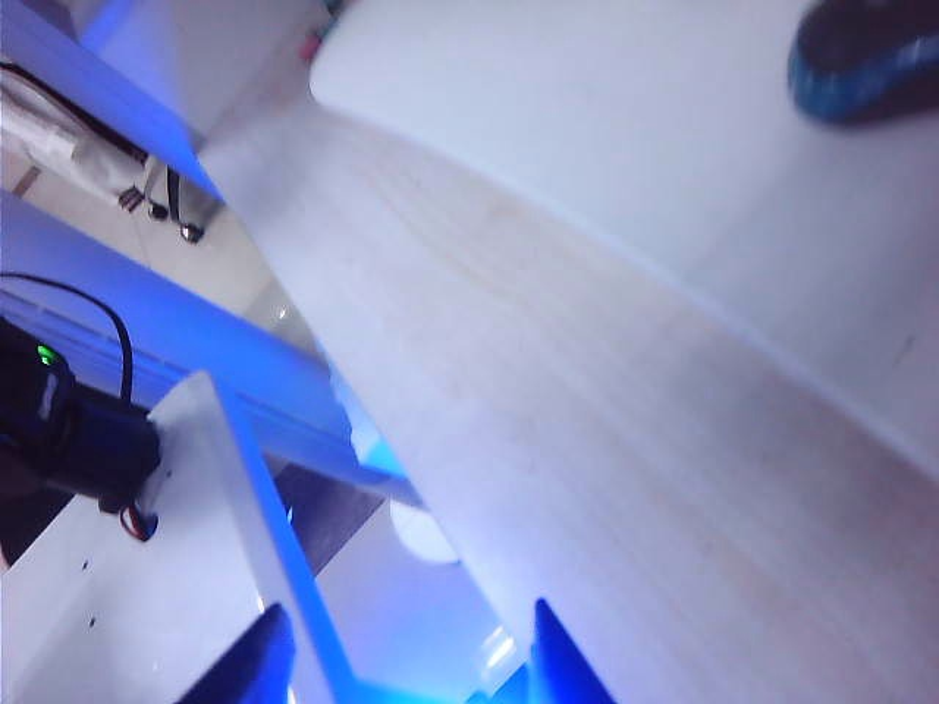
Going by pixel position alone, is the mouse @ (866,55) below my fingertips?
no
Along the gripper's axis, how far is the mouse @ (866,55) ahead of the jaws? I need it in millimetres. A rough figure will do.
161 millimetres
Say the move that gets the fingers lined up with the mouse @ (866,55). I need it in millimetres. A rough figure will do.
124 millimetres to the right and 52 millimetres up
